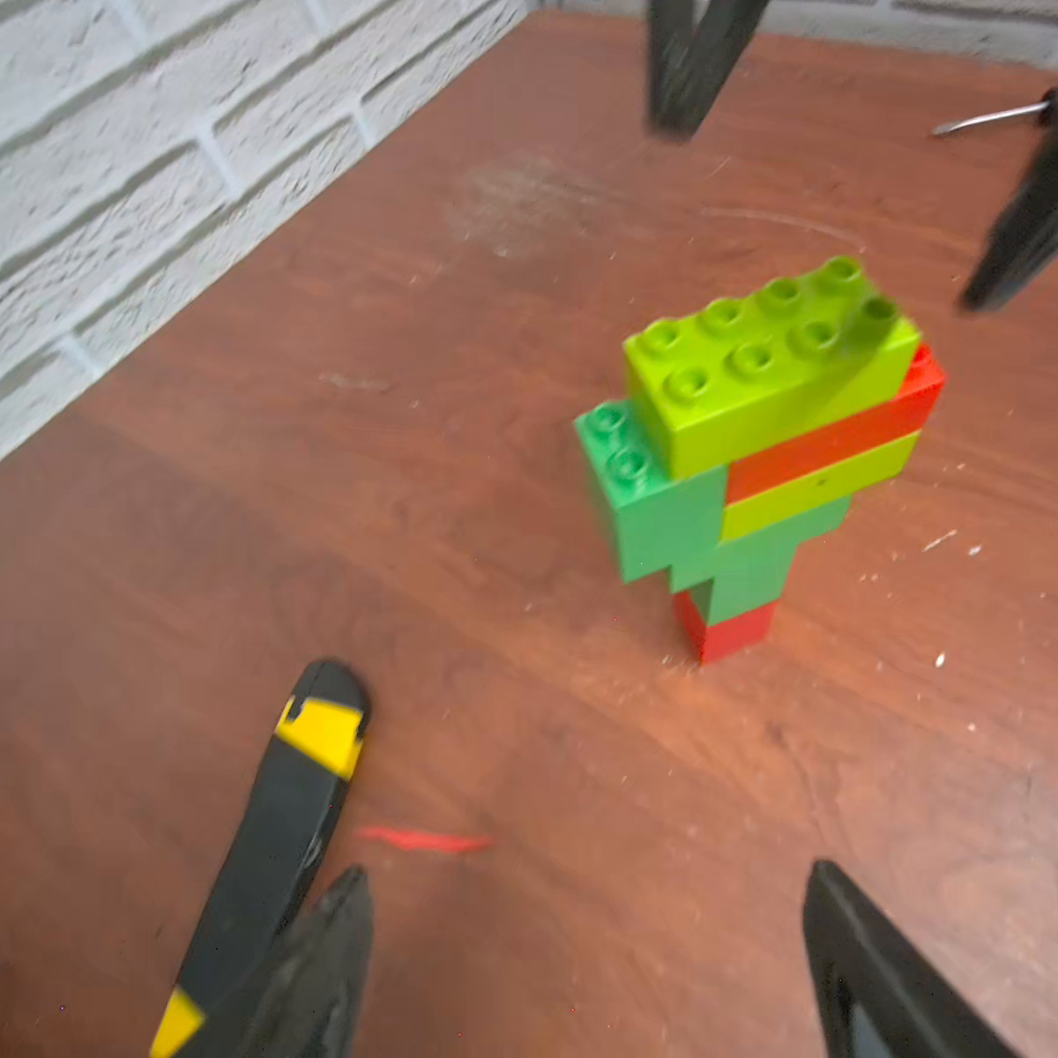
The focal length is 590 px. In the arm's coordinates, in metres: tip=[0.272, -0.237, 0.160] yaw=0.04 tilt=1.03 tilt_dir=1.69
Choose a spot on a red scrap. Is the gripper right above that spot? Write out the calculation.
Red scrap: at (424, 840)
Going straight down, the gripper lands at: (651, 916)
Gap right in the image ≈ -0.092 m
Gap up in the image ≈ 0.027 m
Image right, in the arm's axes = (cos(yaw), sin(yaw)) = (cos(0.04), sin(0.04)) = (0.999, 0.040)
Image up, in the arm's axes = (-sin(yaw), cos(yaw)) = (-0.040, 0.999)
Move = gap right · image right + gap up · image up = -0.092 · (0.999, 0.040) + 0.027 · (-0.040, 0.999) = (-0.093, 0.023) m
Goal = tip + move = (0.272, -0.237) + (-0.093, 0.023) = (0.179, -0.214) m
Length of the move = √((-0.093)² + 0.023²) = 0.096 m
Lined up (within 0.02 m)? 0.096 ≥ 0.02, so no
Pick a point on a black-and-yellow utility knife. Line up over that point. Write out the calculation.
Black-and-yellow utility knife: at (301, 824)
Going straight down, the gripper lands at: (651, 916)
Gap right in the image ≈ -0.138 m
Gap up in the image ≈ 0.031 m
Image right, in the arm's axes = (cos(yaw), sin(yaw)) = (cos(0.04), sin(0.04)) = (0.999, 0.040)
Image up, in the arm's axes = (-sin(yaw), cos(yaw)) = (-0.040, 0.999)
Move = gap right · image right + gap up · image up = -0.138 · (0.999, 0.040) + 0.031 · (-0.040, 0.999) = (-0.139, 0.025) m
Goal = tip + move = (0.272, -0.237) + (-0.139, 0.025) = (0.133, -0.212) m
Length of the move = √((-0.139)² + 0.025²) = 0.141 m
Lined up before the move (within 0.02 m)? 0.141 ≥ 0.02, so no
